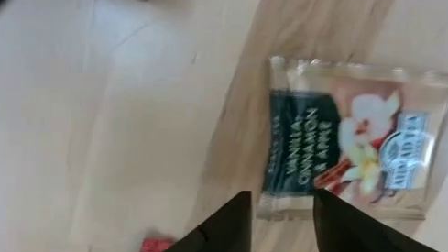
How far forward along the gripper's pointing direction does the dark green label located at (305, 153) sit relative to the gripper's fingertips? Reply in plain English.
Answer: Along the tool axis, the dark green label located at (305, 153) sits beyond the tool tip by 1.6 cm.
